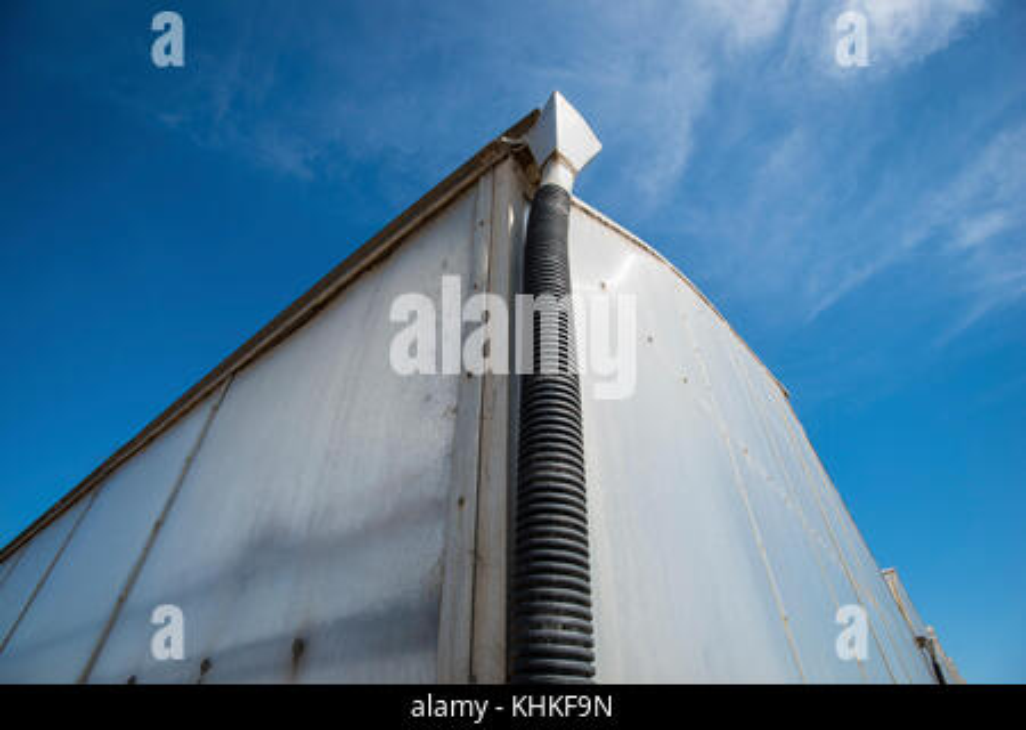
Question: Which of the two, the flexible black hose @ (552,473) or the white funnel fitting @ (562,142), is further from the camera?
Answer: The white funnel fitting

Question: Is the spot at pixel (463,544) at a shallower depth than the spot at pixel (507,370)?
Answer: Yep

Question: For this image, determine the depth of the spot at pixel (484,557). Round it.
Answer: 1.3 m

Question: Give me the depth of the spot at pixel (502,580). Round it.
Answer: 1.2 m

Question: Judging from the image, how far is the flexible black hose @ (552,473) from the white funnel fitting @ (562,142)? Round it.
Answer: 1.2 m

